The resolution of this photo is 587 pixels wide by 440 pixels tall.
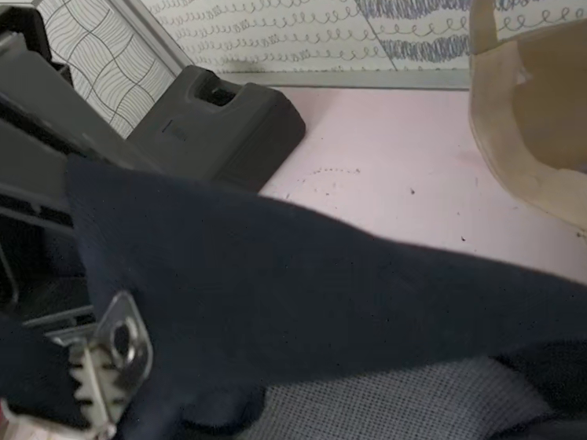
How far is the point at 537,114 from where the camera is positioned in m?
0.390

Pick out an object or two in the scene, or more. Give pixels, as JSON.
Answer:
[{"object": "buckle", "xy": [110, 358]}]

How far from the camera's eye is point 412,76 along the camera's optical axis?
59.5 centimetres

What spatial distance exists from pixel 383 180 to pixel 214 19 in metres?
0.345

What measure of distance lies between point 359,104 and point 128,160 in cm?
50.0

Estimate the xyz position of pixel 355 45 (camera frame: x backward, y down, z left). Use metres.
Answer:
(-0.618, -0.181, -0.062)

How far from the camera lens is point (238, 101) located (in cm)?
59.4

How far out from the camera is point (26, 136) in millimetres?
108

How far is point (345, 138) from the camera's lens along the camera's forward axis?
1.883 ft

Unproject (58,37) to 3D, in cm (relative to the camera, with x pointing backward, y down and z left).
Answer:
(-72.7, -25.9, 35.2)

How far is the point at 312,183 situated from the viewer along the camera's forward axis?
564mm

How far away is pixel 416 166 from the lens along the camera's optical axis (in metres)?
0.508

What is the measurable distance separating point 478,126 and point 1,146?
329mm

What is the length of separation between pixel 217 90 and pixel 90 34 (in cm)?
25.4

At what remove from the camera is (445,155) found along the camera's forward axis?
1.641ft
